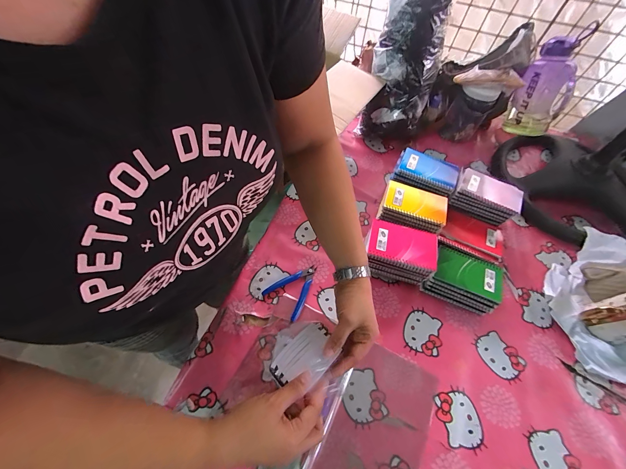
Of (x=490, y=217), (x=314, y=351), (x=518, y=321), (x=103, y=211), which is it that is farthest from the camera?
(x=490, y=217)

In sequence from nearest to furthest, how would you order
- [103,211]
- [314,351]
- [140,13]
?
[140,13] → [103,211] → [314,351]

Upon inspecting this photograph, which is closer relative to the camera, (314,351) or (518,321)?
(314,351)

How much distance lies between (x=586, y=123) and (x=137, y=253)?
1286mm

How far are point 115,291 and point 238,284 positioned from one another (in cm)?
34.9

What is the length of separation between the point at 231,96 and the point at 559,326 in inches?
27.96

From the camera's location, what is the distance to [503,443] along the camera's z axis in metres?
0.435

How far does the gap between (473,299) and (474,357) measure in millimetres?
107

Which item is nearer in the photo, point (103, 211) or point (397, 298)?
point (103, 211)

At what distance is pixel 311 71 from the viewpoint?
277mm

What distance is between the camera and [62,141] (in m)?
0.147

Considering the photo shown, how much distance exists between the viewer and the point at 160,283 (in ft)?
0.753

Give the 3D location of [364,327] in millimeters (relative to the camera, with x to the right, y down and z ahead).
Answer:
(69, 126, 363)

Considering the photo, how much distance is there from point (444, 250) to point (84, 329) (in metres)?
0.588

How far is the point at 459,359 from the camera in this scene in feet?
1.642

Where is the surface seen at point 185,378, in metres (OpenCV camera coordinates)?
(-0.213, 0.240, 0.447)

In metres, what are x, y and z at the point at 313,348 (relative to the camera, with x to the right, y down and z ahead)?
(0.001, 0.159, 0.374)

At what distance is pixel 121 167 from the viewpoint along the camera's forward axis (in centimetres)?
18.0

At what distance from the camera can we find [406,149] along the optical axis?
661mm

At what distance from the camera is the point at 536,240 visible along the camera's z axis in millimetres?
660

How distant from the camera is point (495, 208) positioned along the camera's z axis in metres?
0.595

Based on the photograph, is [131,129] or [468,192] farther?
[468,192]

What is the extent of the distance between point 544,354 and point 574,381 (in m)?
0.057
